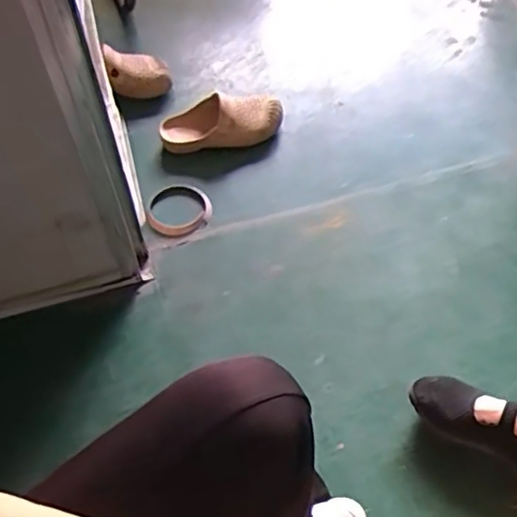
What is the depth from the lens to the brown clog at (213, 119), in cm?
120.3
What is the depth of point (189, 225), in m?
1.145
